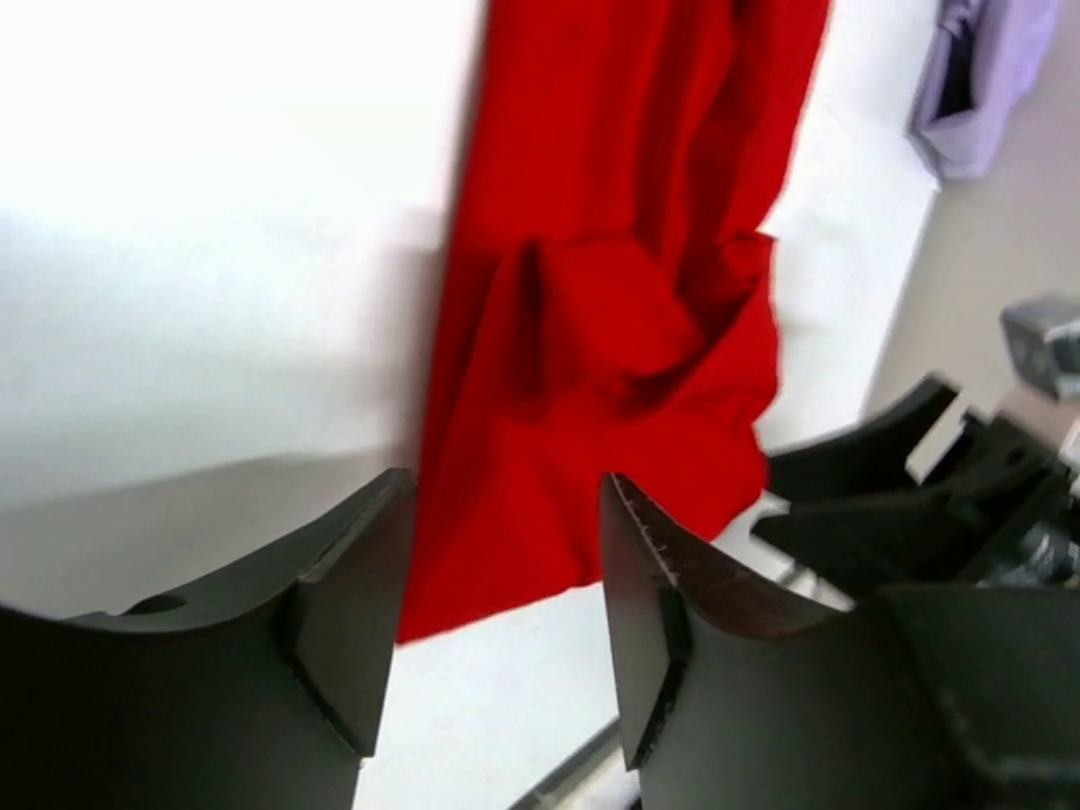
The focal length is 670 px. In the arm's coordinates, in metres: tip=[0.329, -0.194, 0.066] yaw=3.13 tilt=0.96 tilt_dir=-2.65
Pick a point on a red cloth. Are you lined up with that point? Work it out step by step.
Red cloth: at (608, 304)
Where the gripper would land if lowered vertically: (355, 416)
Offset right in the picture ≈ 0.074 m
Offset up in the picture ≈ 0.019 m
Picture right, in the arm's axes = (cos(yaw), sin(yaw)) = (cos(3.13), sin(3.13)) = (-1.000, 0.012)
Picture up, in the arm's axes = (-sin(yaw), cos(yaw)) = (-0.012, -1.000)
Move = offset right × picture right + offset up × picture up = 0.074 × (-1.000, 0.012) + 0.019 × (-0.012, -1.000) = (-0.074, -0.018) m
Goal = tip + move = (0.329, -0.194) + (-0.074, -0.018) = (0.255, -0.212) m
Distance to move = √((-0.074)² + (-0.018)²) = 0.076 m
Lined up (within 0.02 m)? 0.076 ≥ 0.02, so no
